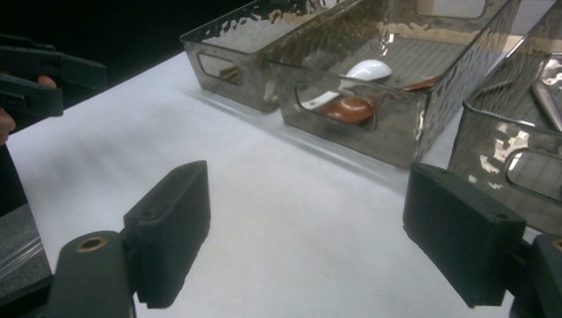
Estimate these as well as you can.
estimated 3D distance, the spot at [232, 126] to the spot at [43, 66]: 7.4 inches
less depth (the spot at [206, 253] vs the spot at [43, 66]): the spot at [206, 253]
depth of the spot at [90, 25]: 23.2 inches
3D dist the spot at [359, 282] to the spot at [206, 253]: 4.5 inches
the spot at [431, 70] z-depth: 13.7 inches
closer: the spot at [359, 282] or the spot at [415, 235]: the spot at [415, 235]
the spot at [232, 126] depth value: 13.4 inches
